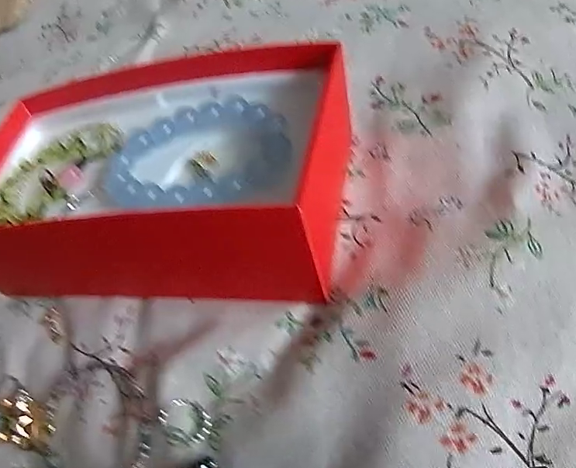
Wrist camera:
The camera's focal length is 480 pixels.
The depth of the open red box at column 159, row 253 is 170 millimeters.
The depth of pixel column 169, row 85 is 220 millimeters.
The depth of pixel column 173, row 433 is 164 millimeters.
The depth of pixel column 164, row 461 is 158 millimeters.
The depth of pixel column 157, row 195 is 179 millimeters.
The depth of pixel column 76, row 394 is 186 millimeters.
